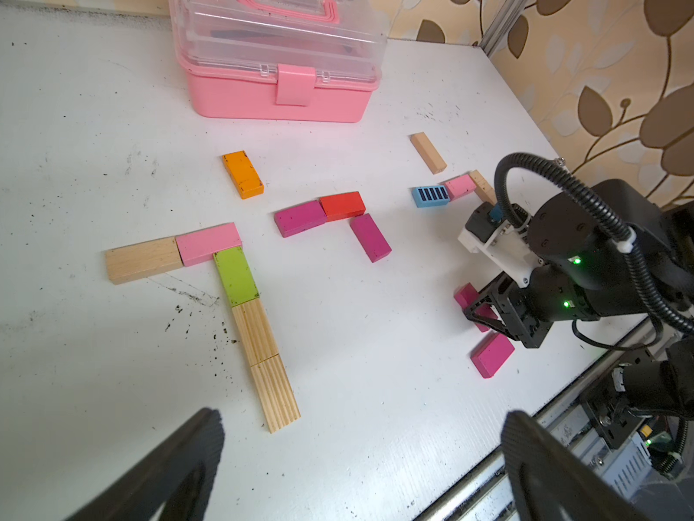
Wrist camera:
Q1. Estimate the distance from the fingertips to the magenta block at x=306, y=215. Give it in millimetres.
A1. Approximately 297 mm.

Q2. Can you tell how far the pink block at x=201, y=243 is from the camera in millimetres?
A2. About 308 mm.

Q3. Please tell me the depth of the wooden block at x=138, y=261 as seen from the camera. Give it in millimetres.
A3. I'd say 283 mm.

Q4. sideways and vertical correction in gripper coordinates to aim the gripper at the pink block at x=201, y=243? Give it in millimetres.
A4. The gripper should go 172 mm left and 37 mm down.

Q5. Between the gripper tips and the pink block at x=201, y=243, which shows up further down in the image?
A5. The gripper tips are further down in the image.

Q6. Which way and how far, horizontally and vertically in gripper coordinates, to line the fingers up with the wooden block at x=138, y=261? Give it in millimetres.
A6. It's 220 mm left and 41 mm down.

